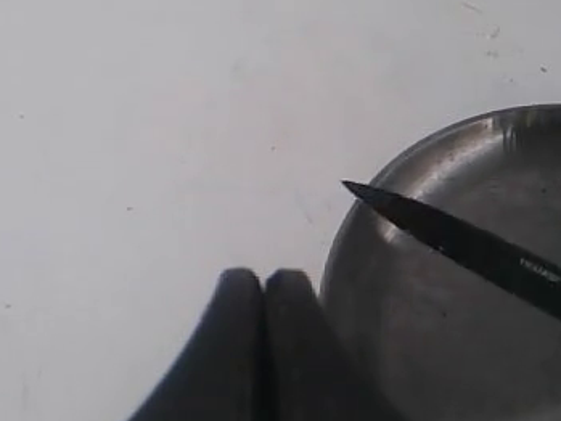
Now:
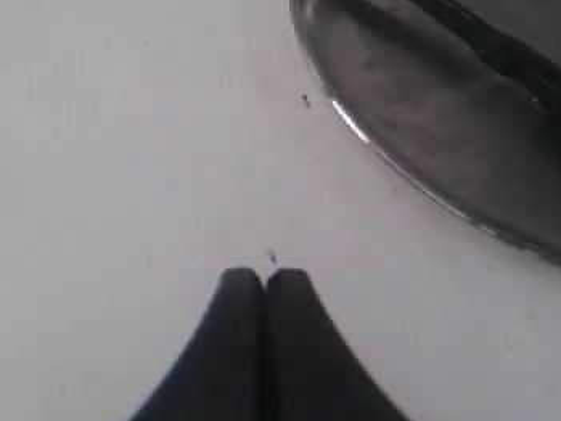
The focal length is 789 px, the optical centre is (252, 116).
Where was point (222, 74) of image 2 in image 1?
out of view
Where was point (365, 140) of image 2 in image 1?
out of view
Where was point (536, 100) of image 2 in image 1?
out of view
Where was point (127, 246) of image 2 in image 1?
out of view
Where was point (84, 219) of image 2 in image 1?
out of view
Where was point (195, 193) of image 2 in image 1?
out of view
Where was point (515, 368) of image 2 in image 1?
out of view
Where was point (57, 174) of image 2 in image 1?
out of view
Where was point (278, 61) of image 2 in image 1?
out of view
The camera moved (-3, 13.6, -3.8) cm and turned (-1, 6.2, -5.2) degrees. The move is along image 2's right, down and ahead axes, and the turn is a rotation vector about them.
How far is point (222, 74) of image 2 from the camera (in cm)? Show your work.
In image 1: out of view, so can't triangulate
Estimated depth ≈ 31.2 cm
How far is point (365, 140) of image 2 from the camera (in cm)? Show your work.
In image 1: out of view, so can't triangulate
Estimated depth ≈ 30.0 cm
